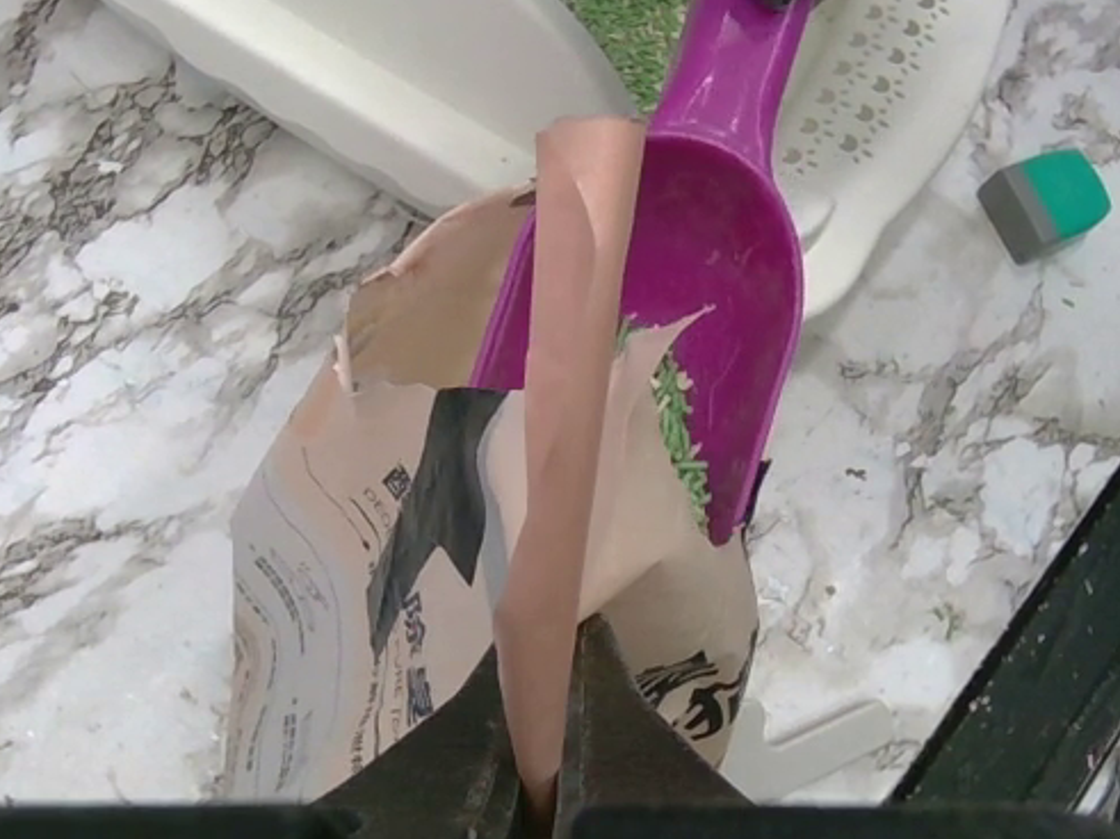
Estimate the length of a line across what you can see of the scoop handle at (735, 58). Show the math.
Real size ~ 2.2 cm
Opposite edges: (679, 40), (788, 75)
Size in the image = sqrt((788 - 679)**2 + (75 - 40)**2) = 114 px
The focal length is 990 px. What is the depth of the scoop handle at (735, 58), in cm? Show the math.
Distance = focal length * real size / size in the image = 990 * 2.2 / 114 = 19.1 cm
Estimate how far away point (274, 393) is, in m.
0.381
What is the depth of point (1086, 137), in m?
0.501
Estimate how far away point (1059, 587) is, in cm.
43.7
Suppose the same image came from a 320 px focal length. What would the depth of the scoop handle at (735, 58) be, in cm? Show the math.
Distance = focal length * real size / size in the image = 320 * 2.2 / 114 = 6.2 cm
